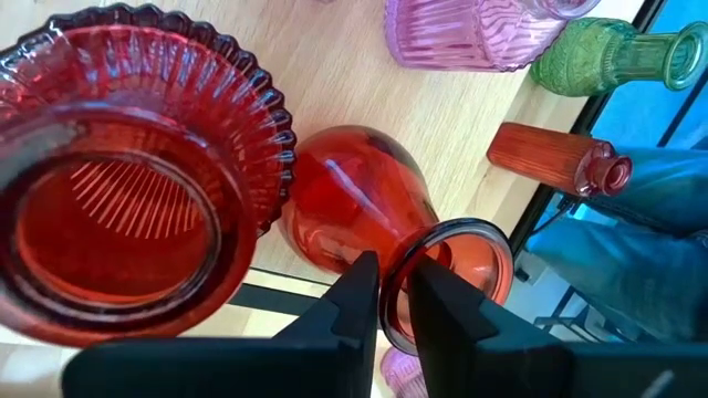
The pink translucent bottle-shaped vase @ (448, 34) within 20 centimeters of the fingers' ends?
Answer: yes
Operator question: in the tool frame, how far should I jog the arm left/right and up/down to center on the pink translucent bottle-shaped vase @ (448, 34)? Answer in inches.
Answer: 0.9 to the right and 2.7 up
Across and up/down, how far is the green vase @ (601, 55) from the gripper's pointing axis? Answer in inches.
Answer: 8.2 to the right and 2.8 up
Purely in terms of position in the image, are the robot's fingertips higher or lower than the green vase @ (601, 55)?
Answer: lower
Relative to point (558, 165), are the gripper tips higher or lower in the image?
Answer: lower
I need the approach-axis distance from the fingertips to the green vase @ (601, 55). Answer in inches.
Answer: 9.9
